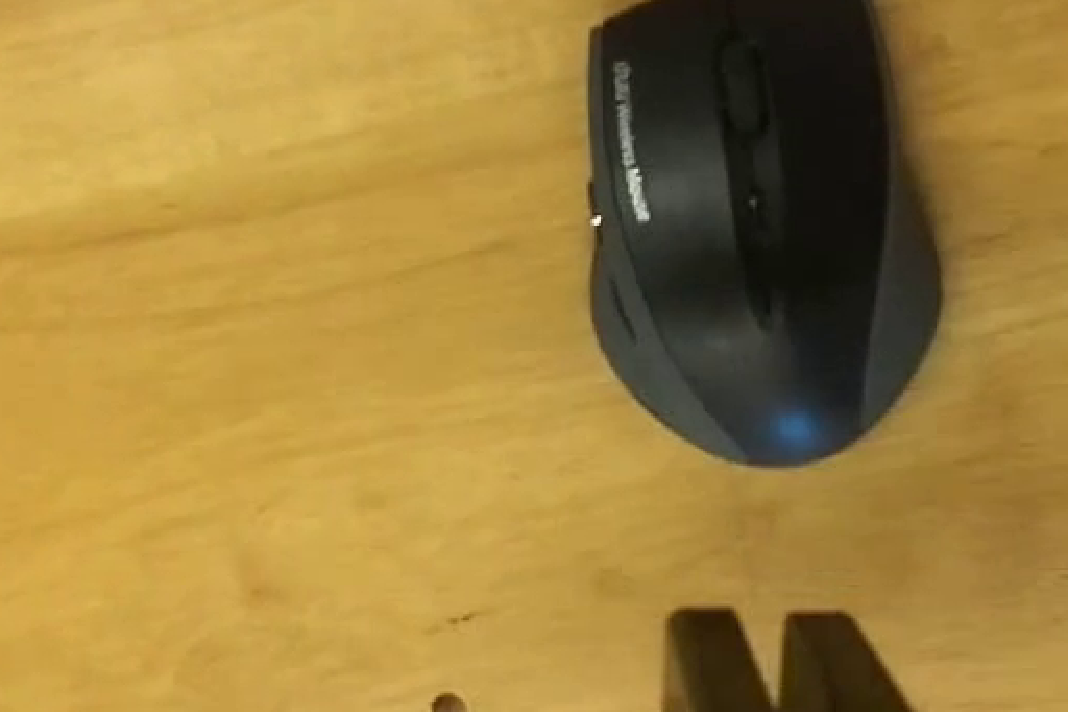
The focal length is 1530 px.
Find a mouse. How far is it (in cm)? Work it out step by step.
Location: (762, 228)
Edge pixels: (593, 223), (926, 216)
Apparent size = √((926 - 593)² + (223 - 216)²) = 333 px
Actual size ≈ 6.3 cm
Distance from the camera = focal length × actual size / apparent size = 1530 × 6.3 / 333 = 28.9 cm
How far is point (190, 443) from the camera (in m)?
0.354
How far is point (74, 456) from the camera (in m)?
0.358
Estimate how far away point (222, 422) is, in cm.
35.0
